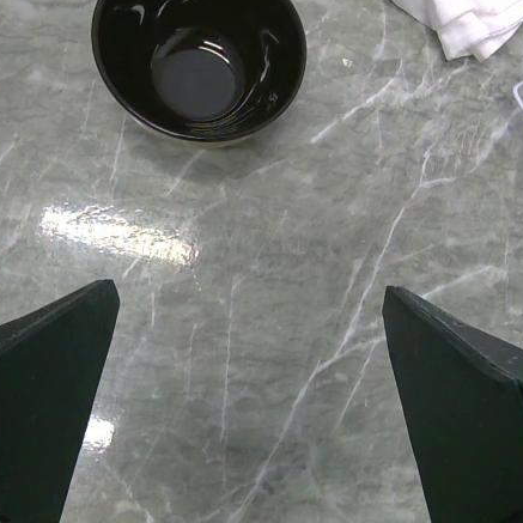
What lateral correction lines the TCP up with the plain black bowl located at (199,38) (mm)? left: 40 millimeters
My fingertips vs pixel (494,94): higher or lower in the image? lower
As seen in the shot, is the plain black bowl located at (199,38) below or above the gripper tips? above
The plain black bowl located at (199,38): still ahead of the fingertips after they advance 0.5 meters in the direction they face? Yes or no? no
